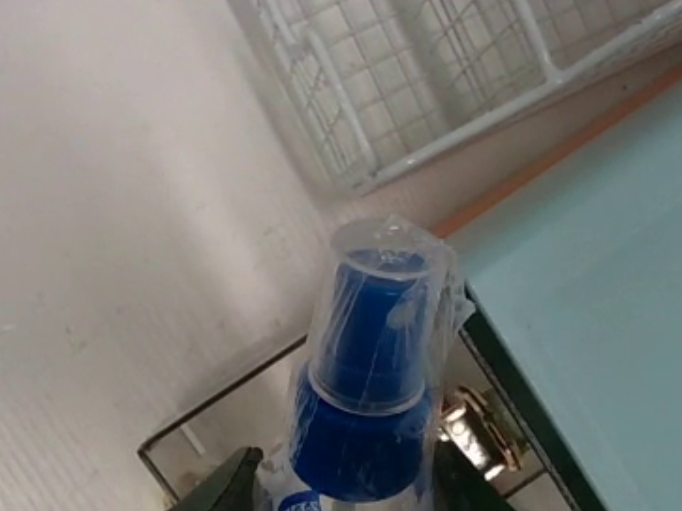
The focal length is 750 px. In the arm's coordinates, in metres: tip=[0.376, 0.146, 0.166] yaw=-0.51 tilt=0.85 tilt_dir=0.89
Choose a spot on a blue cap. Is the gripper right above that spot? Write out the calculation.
Blue cap: pixel (369, 363)
Going straight down, the gripper lands at: (349, 462)
Error right in the picture ≈ -0.001 m
Error up in the picture ≈ 0.021 m
Picture right, in the arm's axes = (cos(yaw), sin(yaw)) = (cos(-0.51), sin(-0.51)) = (0.873, -0.488)
Picture up, in the arm's axes = (-sin(yaw), cos(yaw)) = (0.488, 0.873)
Move = error right × picture right + error up × picture up = -0.001 × (0.873, -0.488) + 0.021 × (0.488, 0.873) = (0.009, 0.019) m
Goal = tip + move = (0.376, 0.146) + (0.009, 0.019) = (0.385, 0.165) m
Distance to move = √(0.009² + 0.019²) = 0.021 m
Lined up (within 0.02 m)? 0.021 ≥ 0.02, so no
